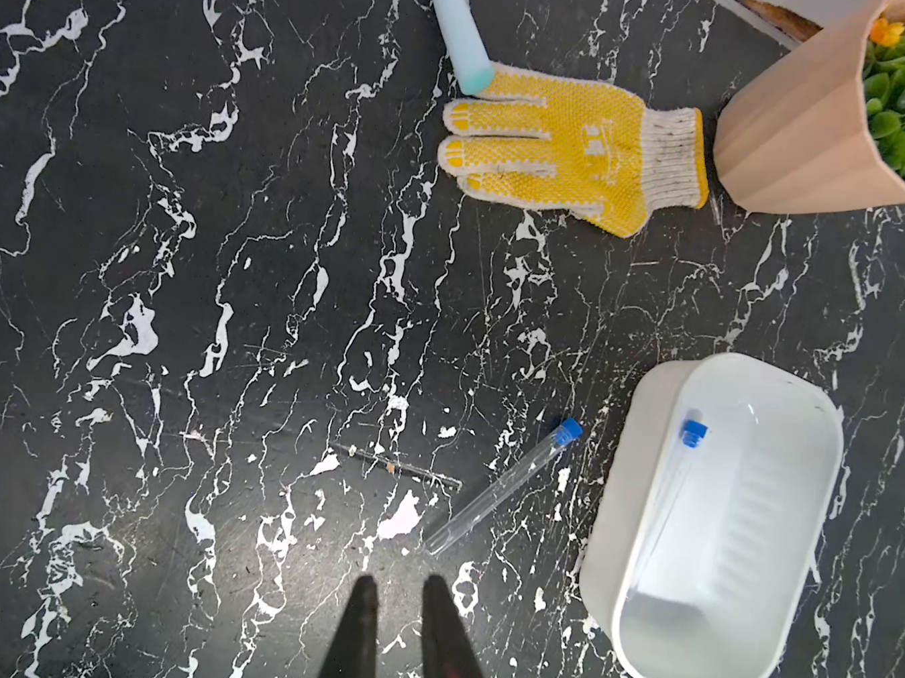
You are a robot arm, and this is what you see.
(1) After a quarter turn clockwise, is the potted plant below or above the yellow glove?
Solution: below
(2) To shift a zoomed-in viewing window from the yellow glove over to the potted plant, would the window move right or left?
Solution: right
